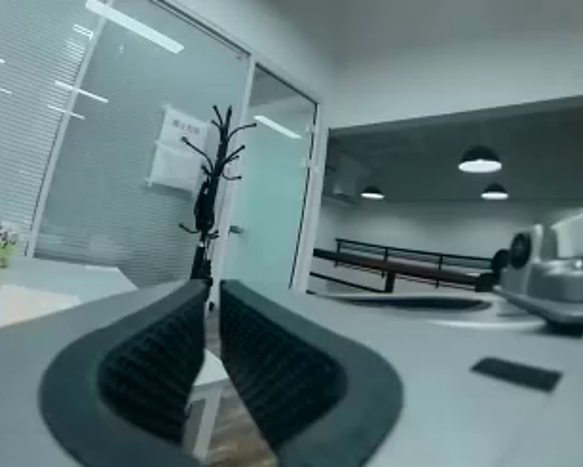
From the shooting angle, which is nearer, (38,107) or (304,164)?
(38,107)

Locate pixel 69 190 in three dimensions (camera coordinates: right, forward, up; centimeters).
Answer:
(-103.7, 109.2, 13.9)

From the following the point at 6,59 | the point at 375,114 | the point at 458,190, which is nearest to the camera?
the point at 6,59

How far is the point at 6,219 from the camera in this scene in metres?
0.892

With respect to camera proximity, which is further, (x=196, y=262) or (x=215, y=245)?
(x=215, y=245)

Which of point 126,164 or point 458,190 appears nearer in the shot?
point 126,164

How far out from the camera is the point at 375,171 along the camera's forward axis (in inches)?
239.85

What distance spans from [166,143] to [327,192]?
180.20 inches

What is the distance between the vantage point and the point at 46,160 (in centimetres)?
97.1

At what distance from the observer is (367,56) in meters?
2.421

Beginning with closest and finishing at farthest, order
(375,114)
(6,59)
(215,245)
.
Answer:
(6,59)
(215,245)
(375,114)

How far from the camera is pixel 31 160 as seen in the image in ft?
3.005

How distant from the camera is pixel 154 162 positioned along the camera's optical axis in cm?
139.3

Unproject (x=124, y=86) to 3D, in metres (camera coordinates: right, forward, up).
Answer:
(-0.857, 1.168, 0.735)

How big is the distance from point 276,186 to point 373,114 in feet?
3.451

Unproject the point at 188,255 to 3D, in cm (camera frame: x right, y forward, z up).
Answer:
(-60.1, 168.9, -15.2)

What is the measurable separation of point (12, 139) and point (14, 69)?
34.2 centimetres

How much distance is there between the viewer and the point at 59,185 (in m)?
1.049

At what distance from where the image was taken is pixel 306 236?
2510 mm

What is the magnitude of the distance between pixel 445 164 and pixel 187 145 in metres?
5.400

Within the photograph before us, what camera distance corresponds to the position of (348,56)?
100.48 inches

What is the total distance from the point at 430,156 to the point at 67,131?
598.5 cm

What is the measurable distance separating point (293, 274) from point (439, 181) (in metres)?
4.369
